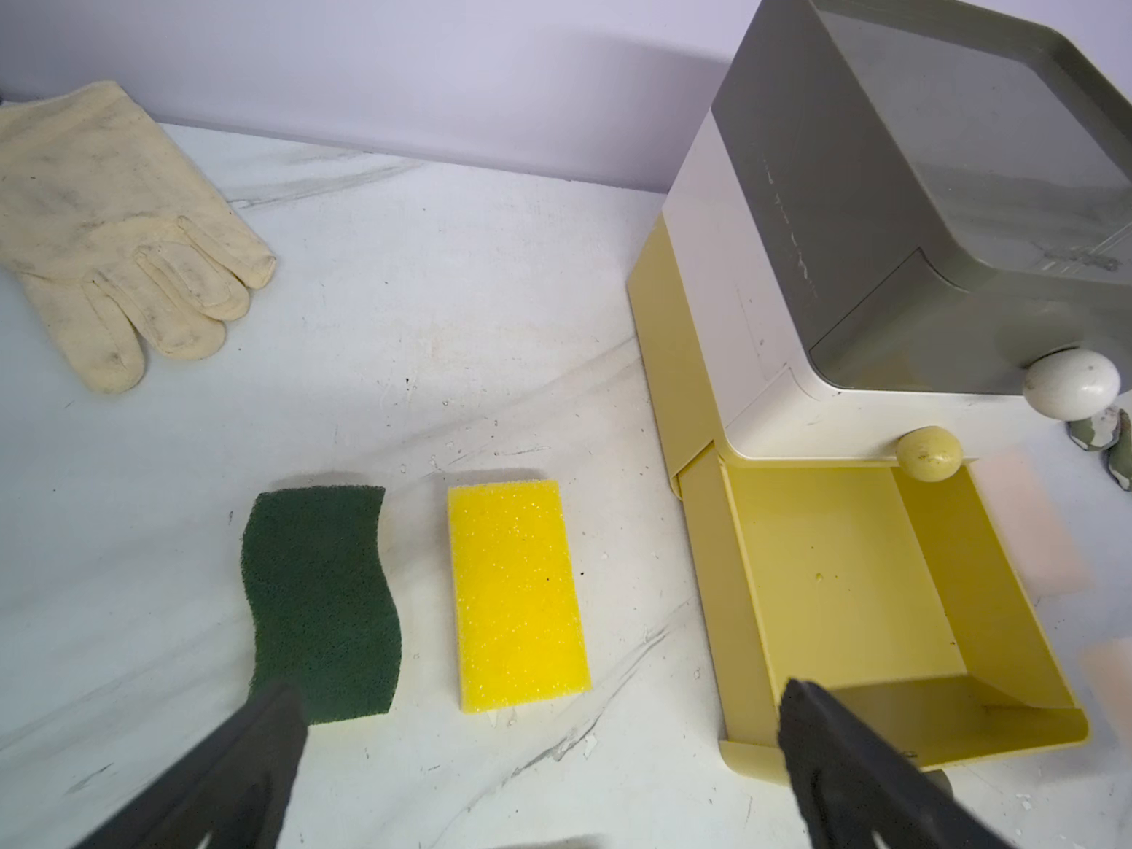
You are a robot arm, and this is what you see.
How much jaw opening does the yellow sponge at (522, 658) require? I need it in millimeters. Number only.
67
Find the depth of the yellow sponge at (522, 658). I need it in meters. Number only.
0.262
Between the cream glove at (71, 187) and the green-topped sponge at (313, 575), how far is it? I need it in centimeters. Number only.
32.0
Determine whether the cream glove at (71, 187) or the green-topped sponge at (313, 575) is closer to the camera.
green-topped sponge
